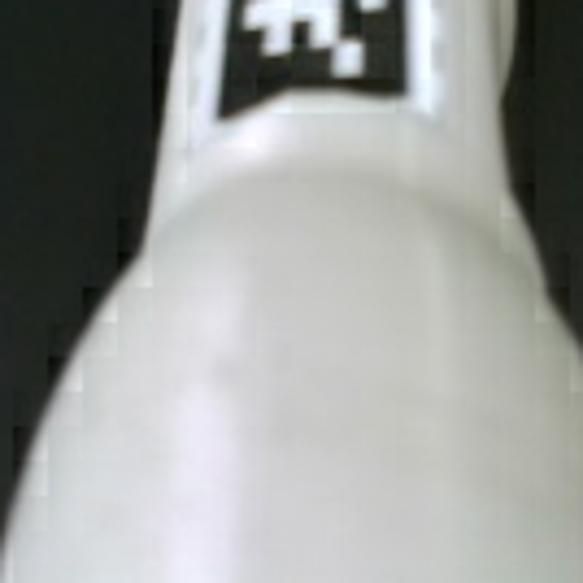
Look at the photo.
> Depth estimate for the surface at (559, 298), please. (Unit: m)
Around 0.11 m
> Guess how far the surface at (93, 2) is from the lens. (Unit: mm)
Around 122 mm
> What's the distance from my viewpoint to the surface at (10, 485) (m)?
Around 0.10 m
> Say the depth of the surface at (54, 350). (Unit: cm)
Around 11 cm
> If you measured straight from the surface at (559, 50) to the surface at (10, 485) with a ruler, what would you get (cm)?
Around 10 cm
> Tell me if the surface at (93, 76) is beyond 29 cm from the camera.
No
